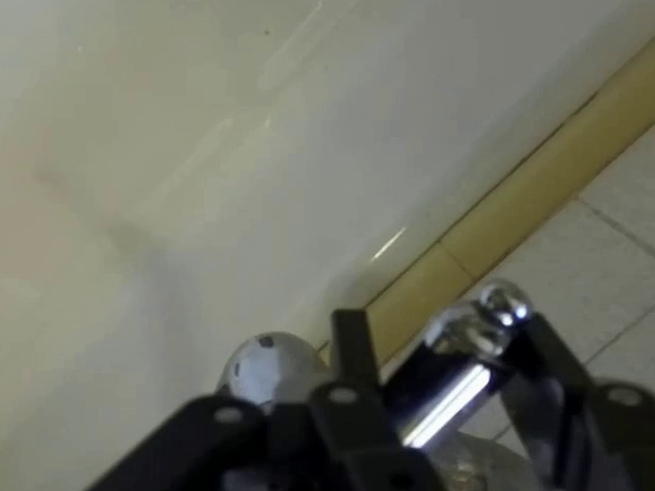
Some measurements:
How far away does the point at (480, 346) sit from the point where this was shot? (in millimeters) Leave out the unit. 157
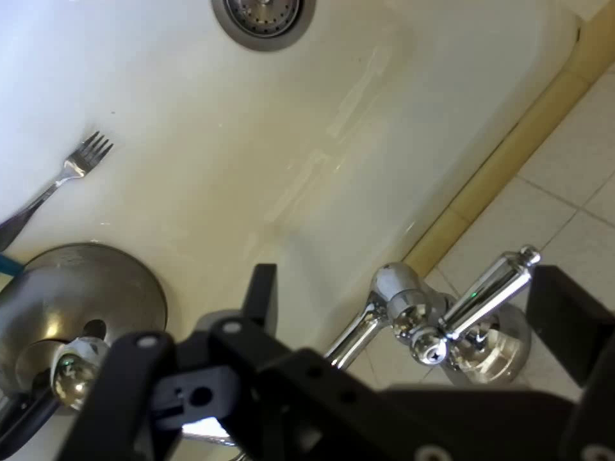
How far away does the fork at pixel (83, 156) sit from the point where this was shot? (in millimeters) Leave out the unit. 539
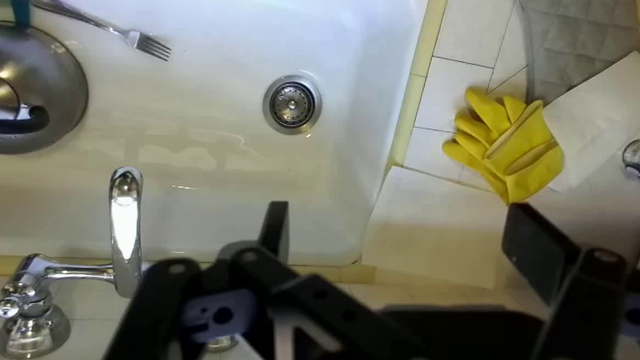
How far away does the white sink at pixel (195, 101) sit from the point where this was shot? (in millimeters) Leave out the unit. 712
